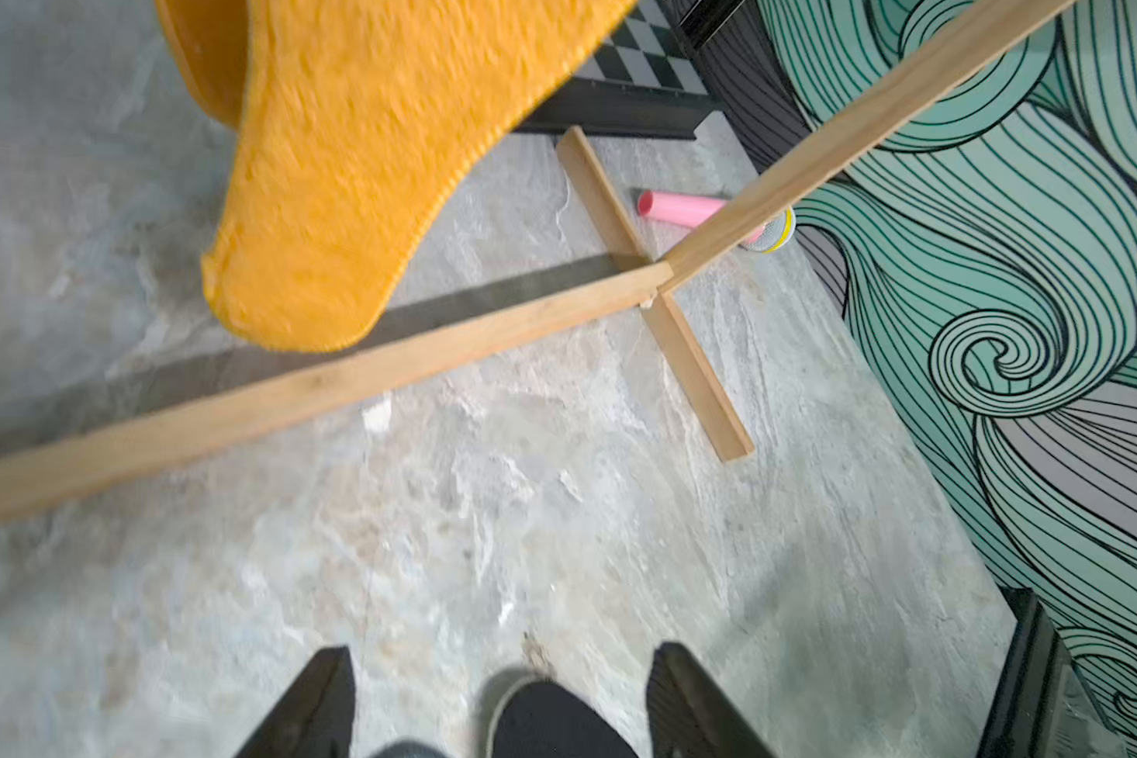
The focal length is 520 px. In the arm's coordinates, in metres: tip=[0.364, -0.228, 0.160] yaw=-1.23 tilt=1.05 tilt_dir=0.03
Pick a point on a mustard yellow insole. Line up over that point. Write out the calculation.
Mustard yellow insole: pixel (376, 99)
Spot straight below the gripper: (323, 671)
Offset right in the picture ≈ -0.038 m (as if seen from straight overhead; perspective puts the point's pixel right of the landing spot)
Offset up in the picture ≈ 0.111 m
Picture right, in the arm's axes = (cos(yaw), sin(yaw)) = (cos(-1.23), sin(-1.23)) = (0.334, -0.942)
Picture up, in the arm's axes = (-sin(yaw), cos(yaw)) = (0.942, 0.334)
Move = offset right · picture right + offset up · picture up = -0.038 · (0.334, -0.942) + 0.111 · (0.942, 0.334) = (0.092, 0.073) m
Target = tip + move = (0.364, -0.228) + (0.092, 0.073) = (0.456, -0.155) m
Length of the move = √(0.092² + 0.073²) = 0.117 m
Lined up already (within 0.02 m)? 0.117 ≥ 0.02, so no
